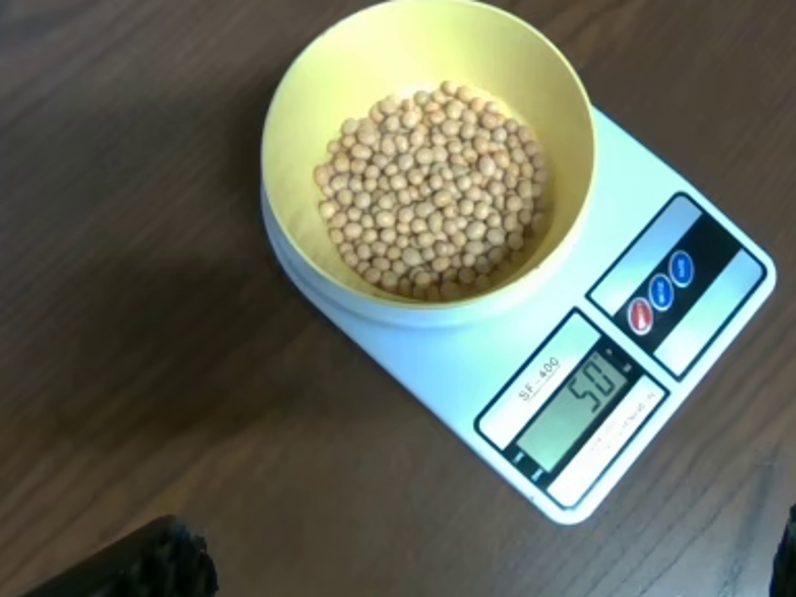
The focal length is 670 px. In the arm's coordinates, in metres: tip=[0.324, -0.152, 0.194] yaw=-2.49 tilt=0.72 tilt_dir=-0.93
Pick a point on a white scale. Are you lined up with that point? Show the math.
White scale: pixel (557, 381)
Where the gripper would land if lowered vertically: (487, 519)
Offset right in the picture ≈ 0.029 m
Offset up in the picture ≈ 0.057 m
Picture right, in the arm's axes = (cos(yaw), sin(yaw)) = (cos(-2.49), sin(-2.49)) = (-0.795, -0.606)
Picture up, in the arm's axes = (-sin(yaw), cos(yaw)) = (0.606, -0.795)
Move = offset right · picture right + offset up · picture up = 0.029 · (-0.795, -0.606) + 0.057 · (0.606, -0.795) = (0.011, -0.063) m
Goal = tip + move = (0.324, -0.152) + (0.011, -0.063) = (0.335, -0.215) m
Length of the move = √(0.011² + (-0.063)²) = 0.064 m
Lined up (within 0.02 m)? 0.064 ≥ 0.02, so no
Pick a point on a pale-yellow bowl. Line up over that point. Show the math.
Pale-yellow bowl: pixel (414, 42)
Where the gripper would land if lowered vertically: (487, 519)
Offset right in the picture ≈ -0.031 m
Offset up in the picture ≈ 0.185 m
Picture right, in the arm's axes = (cos(yaw), sin(yaw)) = (cos(-2.49), sin(-2.49)) = (-0.795, -0.606)
Picture up, in the arm's axes = (-sin(yaw), cos(yaw)) = (0.606, -0.795)
Move = offset right · picture right + offset up · picture up = -0.031 · (-0.795, -0.606) + 0.185 · (0.606, -0.795) = (0.137, -0.128) m
Goal = tip + move = (0.324, -0.152) + (0.137, -0.128) = (0.461, -0.280) m
Length of the move = √(0.137² + (-0.128)²) = 0.187 m
Lined up already (within 0.02 m)? 0.187 ≥ 0.02, so no
